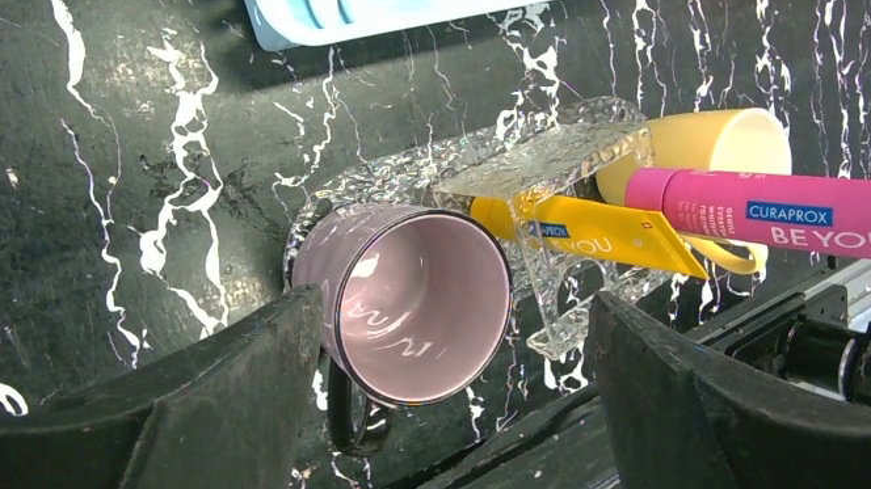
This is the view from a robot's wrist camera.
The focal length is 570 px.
Horizontally, the purple cup is offset from the gripper to the left.
Along the tool axis, the purple cup sits beyond the tool tip by one hundred ten millimetres.
The distance from the fingertips to the pink-magenta tube is one hundred fifty-six millimetres.
